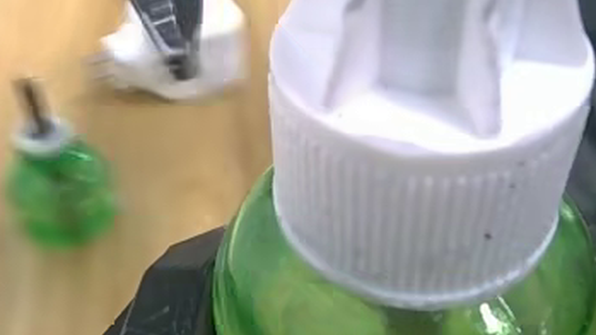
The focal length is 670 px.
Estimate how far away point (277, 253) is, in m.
0.064
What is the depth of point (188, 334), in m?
0.065
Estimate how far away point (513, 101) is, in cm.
5.4
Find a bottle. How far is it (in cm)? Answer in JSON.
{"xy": [407, 291], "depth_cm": 5.7}
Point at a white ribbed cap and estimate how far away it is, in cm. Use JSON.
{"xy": [432, 76], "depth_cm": 5.4}
